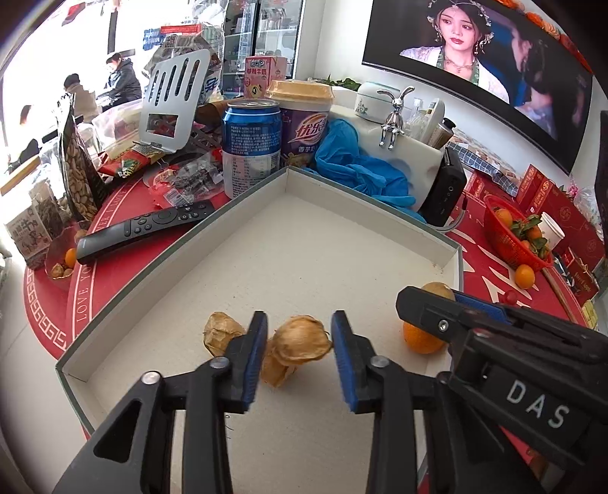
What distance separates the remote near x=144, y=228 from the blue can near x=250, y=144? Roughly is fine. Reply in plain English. A string stretched from the remote near x=144, y=228 to the blue can near x=250, y=144 would measure 0.13 meters.
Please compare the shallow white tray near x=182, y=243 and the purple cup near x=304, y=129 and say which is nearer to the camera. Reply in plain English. Looking at the shallow white tray near x=182, y=243 and the purple cup near x=304, y=129, the camera sits closer to the shallow white tray.
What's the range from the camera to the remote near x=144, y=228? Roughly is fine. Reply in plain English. The estimated depth of the remote near x=144, y=228 from the camera is 0.18 meters.
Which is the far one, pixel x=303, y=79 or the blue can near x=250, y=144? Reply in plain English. Of the two, pixel x=303, y=79 and the blue can near x=250, y=144, the farther is pixel x=303, y=79.
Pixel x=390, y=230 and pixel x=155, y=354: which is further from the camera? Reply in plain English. Of pixel x=390, y=230 and pixel x=155, y=354, the one farther from the camera is pixel x=390, y=230.
